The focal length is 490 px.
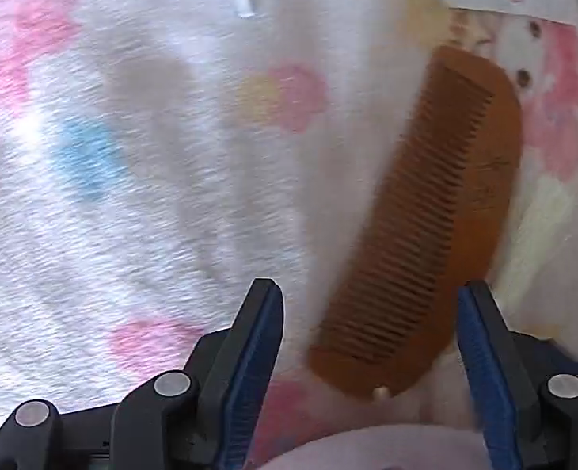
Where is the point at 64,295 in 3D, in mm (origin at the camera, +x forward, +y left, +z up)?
(125, 63, -18)

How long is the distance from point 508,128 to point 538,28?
0.04 m

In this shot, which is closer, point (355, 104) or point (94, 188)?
point (94, 188)

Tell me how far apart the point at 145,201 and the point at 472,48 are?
0.396 feet

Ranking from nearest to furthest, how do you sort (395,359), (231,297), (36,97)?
(36,97), (231,297), (395,359)

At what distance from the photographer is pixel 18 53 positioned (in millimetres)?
113

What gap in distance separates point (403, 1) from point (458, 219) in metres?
0.08

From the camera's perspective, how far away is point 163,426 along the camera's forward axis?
0.238 ft

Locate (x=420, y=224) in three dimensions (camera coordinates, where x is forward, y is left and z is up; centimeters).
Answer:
(15.7, -4.3, 0.3)

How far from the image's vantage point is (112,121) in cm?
12.4

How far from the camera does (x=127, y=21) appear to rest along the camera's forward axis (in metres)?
0.12

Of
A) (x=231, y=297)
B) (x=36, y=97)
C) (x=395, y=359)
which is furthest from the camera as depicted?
(x=395, y=359)

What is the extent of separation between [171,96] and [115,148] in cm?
2.1

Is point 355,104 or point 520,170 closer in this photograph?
point 355,104

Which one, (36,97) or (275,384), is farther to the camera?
(275,384)

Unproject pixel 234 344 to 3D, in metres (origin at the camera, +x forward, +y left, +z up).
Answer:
(0.095, 0.011, -0.022)

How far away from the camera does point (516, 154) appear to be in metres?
0.17

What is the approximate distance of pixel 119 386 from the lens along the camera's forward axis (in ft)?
0.44

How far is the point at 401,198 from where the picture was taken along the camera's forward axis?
0.504ft

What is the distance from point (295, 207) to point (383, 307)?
0.148 feet

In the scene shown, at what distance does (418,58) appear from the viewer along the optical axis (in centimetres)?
14.9

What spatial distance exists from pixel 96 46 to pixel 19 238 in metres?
0.06

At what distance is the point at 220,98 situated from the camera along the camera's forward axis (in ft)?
0.43
